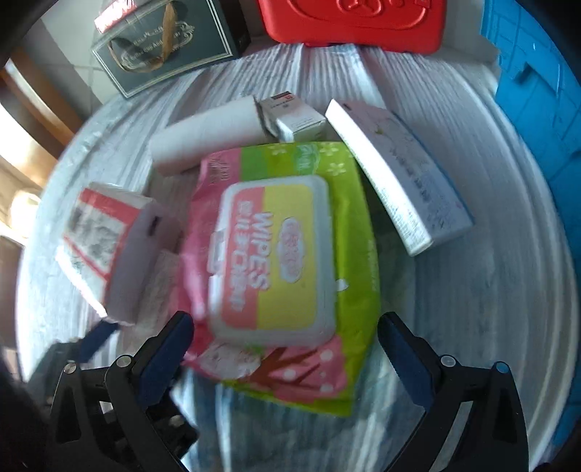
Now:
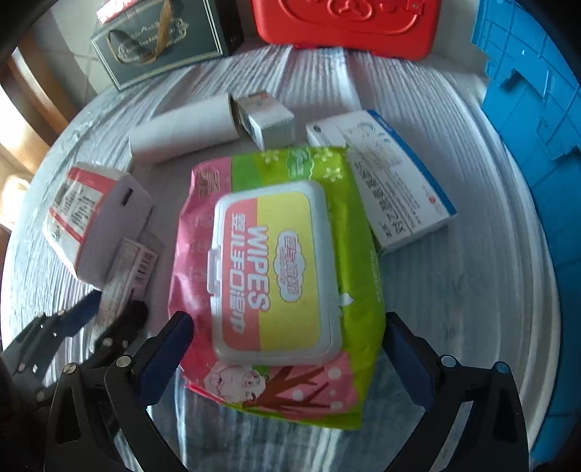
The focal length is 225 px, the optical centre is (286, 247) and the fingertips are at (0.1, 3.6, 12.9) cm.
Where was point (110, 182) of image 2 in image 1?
[133, 211]
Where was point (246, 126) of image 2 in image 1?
[272, 129]
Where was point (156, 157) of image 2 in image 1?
[180, 165]
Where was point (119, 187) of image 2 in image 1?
[144, 216]
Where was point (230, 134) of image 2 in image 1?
[259, 138]
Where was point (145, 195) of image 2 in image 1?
[172, 219]
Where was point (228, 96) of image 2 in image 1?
[254, 100]
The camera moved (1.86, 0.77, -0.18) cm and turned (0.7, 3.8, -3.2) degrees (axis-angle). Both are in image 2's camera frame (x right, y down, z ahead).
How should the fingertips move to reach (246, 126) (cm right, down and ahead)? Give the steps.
In image 1: (272, 129)
Lens distortion: too large to triangulate
Depth ≈ 17.0 cm
Right of the camera ≈ -3.5 cm
Down from the camera ≈ -10.4 cm
From the fingertips = (right, down, depth) − fingertips = (-3.5, -10.4, 17.0) − (0.1, 3.6, 12.9) = (-3.6, -14.0, 4.1) cm
Between the fingers? no
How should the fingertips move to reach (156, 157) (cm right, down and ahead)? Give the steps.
In image 1: (180, 165)
Lens distortion: too large to triangulate
Depth ≈ 16.6 cm
Right of the camera ≈ -11.8 cm
Down from the camera ≈ -8.2 cm
From the fingertips = (right, down, depth) − fingertips = (-11.8, -8.2, 16.6) − (0.1, 3.6, 12.9) = (-11.9, -11.8, 3.7) cm
Between the fingers? no
